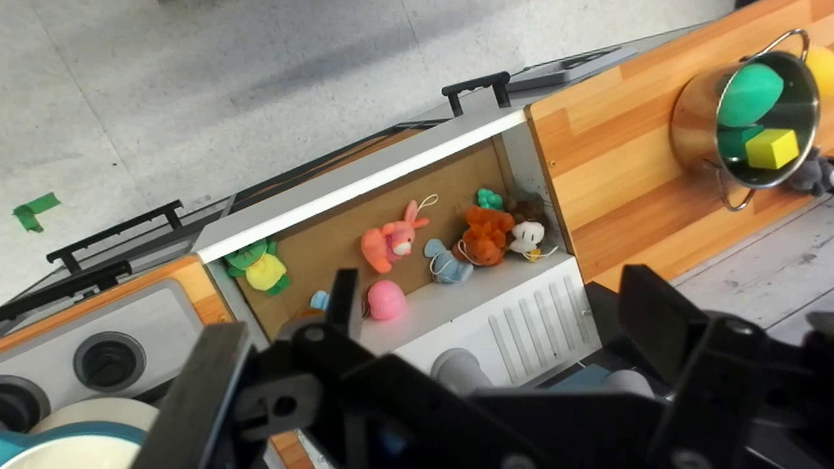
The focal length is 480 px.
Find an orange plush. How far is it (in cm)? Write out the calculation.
Location: (490, 223)
Edge pixels: (475, 263), (492, 209)
Apparent size = sqrt((492 - 475)**2 + (263 - 209)**2) = 57 px
Actual size ~ 6.1 cm
Depth = focal length * actual size / apparent size = 480 * 6.1 / 57 = 51.4 cm
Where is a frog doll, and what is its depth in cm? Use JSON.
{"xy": [253, 261], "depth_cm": 45.8}
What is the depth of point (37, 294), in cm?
42.3
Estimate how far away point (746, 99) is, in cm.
45.4
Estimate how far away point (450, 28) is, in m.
0.975
